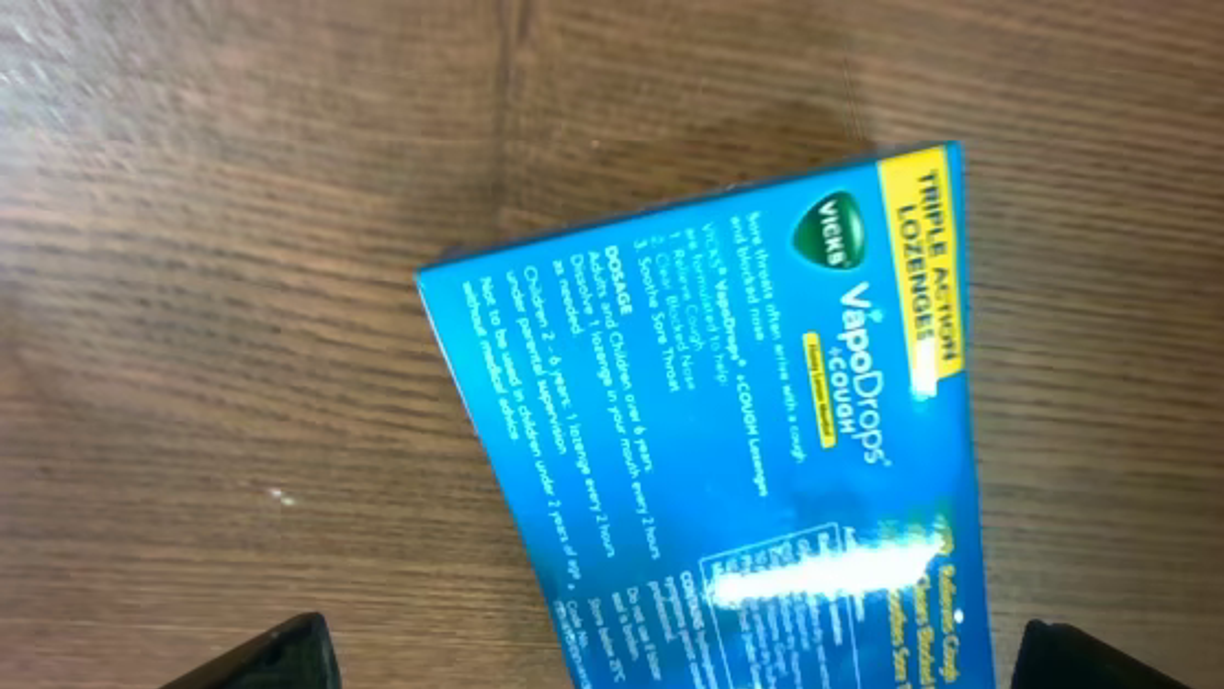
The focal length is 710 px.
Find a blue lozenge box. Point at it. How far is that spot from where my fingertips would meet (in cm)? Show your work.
Where the fingertips would meet: pixel (694, 654), depth ≈ 9.5 cm
Blue lozenge box: pixel (705, 347), depth ≈ 10.4 cm
Ahead = object depth - fingertip depth = 10.4 - 9.5 = 0.9 cm
Right of the fingertips ≈ 0.2 cm
Down from the fingertips ≈ -4.1 cm
Straight-line distance = sqrt(ahead^2 + right^2 + down^2) = sqrt(0.9^2 + 0.2^2 + (-4.1)^2) = 4.2 cm
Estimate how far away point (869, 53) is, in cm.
12.6
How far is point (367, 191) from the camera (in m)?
0.12
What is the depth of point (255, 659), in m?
0.08
